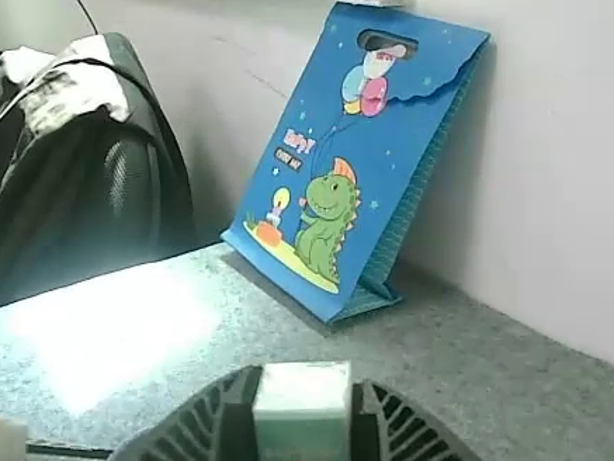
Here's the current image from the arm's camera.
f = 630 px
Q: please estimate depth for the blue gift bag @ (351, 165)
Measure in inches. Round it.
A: Looks like 22 inches.
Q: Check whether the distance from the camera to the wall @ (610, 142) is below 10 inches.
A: No
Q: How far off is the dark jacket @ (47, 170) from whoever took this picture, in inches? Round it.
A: Around 30 inches.
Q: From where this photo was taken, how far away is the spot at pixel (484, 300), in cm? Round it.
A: Around 56 centimeters.
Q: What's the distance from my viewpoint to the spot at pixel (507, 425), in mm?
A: Depth: 420 millimeters.
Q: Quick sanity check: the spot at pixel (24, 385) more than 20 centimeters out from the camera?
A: Yes
